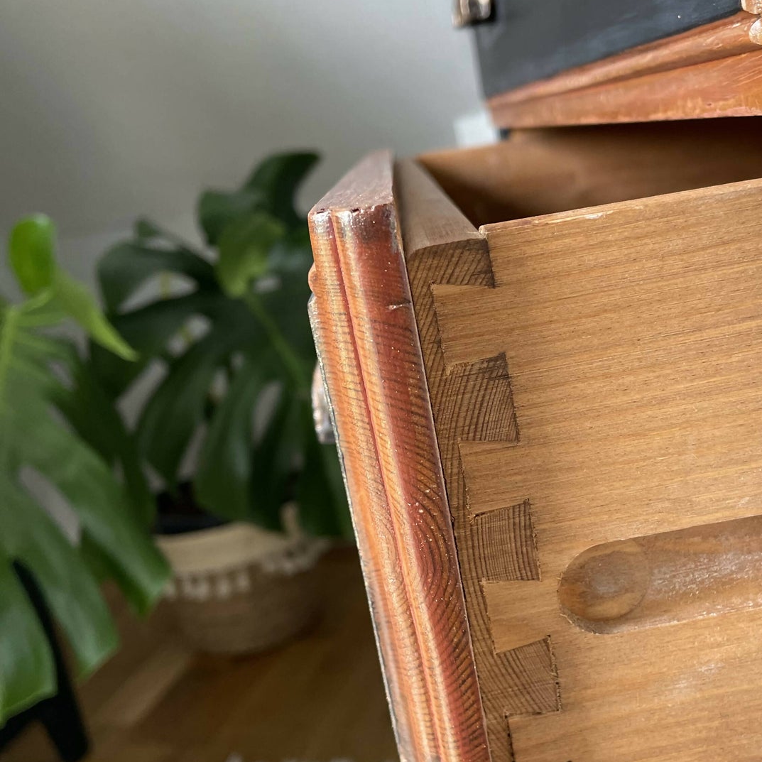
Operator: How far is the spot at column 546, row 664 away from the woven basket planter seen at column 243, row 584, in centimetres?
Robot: 172.0
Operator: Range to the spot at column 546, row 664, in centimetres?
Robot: 87.6
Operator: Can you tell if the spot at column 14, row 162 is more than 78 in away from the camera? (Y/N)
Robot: Y.
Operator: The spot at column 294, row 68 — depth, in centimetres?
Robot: 252.1
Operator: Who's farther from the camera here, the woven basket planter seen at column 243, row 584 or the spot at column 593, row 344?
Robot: woven basket planter seen at column 243, row 584
